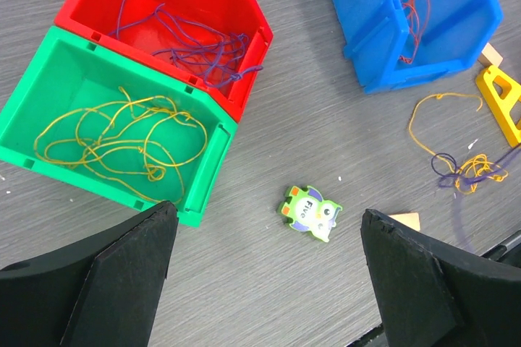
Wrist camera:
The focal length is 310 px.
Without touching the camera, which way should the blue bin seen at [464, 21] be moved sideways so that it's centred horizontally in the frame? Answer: left
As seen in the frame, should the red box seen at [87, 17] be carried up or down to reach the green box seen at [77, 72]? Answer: down
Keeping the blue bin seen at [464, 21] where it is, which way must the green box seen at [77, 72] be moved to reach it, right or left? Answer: right
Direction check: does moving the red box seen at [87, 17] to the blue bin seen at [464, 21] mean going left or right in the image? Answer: right
